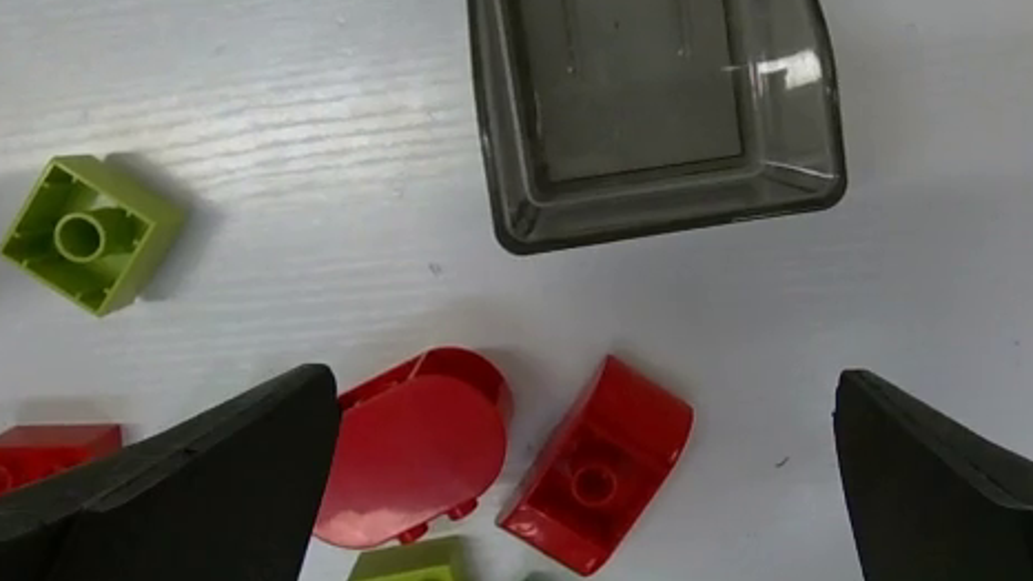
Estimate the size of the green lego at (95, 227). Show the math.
True span ≈ 3.6 cm
Edges: (57, 288), (129, 174)
Span in pixels = √((129 - 57)² + (288 - 174)²) = 135 px
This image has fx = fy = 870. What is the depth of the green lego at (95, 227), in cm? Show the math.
Distance from the camera = focal length · true span / span in pixels = 870 · 3.6 / 135 = 23.2 cm
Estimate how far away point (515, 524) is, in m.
0.254
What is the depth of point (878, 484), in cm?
12.4
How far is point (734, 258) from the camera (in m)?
0.263
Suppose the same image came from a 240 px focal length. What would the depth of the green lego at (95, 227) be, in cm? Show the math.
Distance from the camera = focal length · true span / span in pixels = 240 · 3.6 / 135 = 6.4 cm
